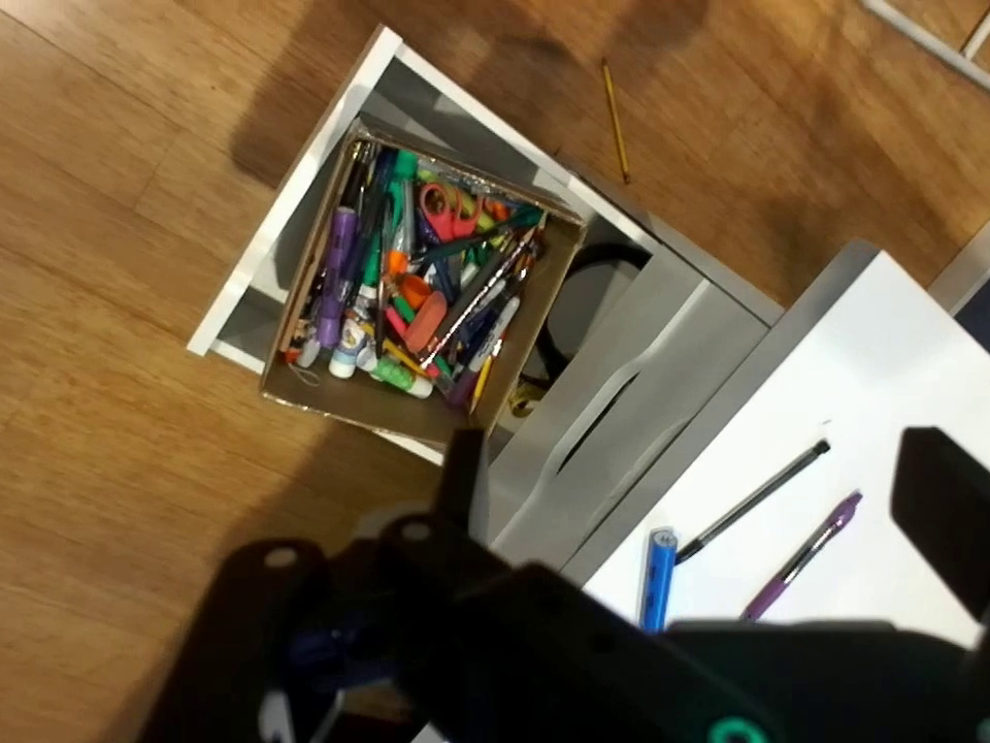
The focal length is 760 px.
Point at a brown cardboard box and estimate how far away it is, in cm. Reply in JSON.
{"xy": [390, 407], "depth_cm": 69.4}
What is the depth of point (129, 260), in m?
1.084
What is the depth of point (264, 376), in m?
0.616
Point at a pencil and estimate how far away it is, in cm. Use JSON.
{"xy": [616, 124], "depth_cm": 114.0}
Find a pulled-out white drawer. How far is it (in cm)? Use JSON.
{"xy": [260, 255], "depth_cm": 66.6}
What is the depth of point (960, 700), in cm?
7.4
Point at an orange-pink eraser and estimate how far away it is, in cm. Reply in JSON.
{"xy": [426, 321], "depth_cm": 66.7}
